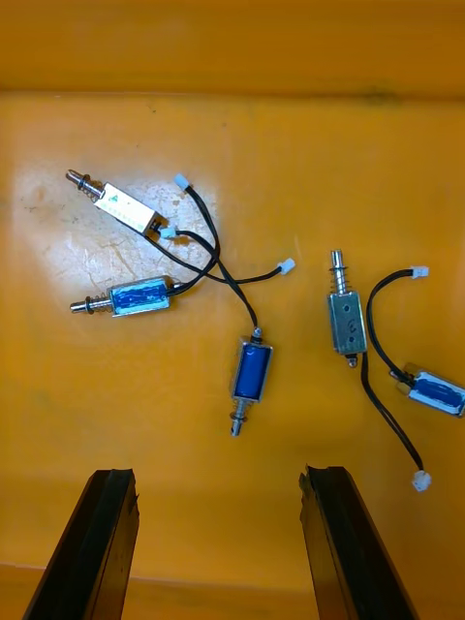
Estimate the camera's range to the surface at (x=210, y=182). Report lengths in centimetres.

Roughly 20.0cm

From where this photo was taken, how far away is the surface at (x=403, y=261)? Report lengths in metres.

Roughly 0.196m

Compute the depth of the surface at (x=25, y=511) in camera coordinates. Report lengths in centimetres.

Roughly 21.4cm

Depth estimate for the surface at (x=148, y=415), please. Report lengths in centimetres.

Roughly 20.8cm

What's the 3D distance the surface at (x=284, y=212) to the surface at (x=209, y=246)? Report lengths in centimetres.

Roughly 4.4cm

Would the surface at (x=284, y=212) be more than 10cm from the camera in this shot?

Yes

